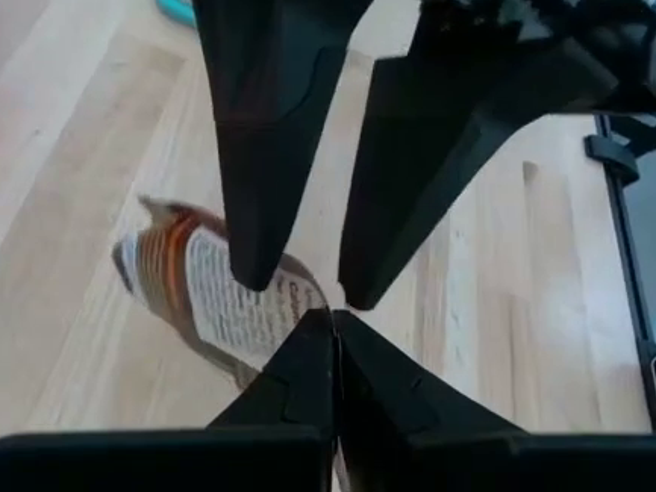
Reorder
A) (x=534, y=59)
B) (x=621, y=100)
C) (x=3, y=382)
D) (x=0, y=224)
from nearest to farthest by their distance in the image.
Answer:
(x=534, y=59), (x=621, y=100), (x=3, y=382), (x=0, y=224)

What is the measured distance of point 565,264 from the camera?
38.9 centimetres

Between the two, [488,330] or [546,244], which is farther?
[546,244]

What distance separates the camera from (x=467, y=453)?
0.04 meters

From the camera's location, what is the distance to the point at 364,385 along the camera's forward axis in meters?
0.08

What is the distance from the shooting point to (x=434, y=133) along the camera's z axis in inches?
4.80

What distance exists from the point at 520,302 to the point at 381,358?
0.30 meters

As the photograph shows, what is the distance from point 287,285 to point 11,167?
0.21 metres

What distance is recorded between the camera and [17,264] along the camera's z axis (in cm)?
22.9

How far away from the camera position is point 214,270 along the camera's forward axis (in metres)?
0.13

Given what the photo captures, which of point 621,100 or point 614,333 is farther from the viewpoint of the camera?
point 614,333

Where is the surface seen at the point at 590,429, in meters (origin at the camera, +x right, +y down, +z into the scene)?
(0.166, 0.117, 0.330)

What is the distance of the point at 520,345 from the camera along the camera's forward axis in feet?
1.10

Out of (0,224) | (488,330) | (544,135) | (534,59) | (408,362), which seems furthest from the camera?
(544,135)

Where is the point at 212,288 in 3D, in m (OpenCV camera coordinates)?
(-0.032, 0.012, 0.133)

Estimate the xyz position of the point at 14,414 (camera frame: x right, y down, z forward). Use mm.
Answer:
(-138, 74, 203)

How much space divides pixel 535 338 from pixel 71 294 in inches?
11.48

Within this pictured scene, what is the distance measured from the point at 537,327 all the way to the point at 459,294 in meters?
0.06

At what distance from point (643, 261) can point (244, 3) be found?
43.3 cm

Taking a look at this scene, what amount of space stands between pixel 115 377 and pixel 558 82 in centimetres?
21.4

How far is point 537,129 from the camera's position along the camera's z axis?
1.489 feet

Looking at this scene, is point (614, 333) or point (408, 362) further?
point (614, 333)

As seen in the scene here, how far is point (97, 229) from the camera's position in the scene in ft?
0.83
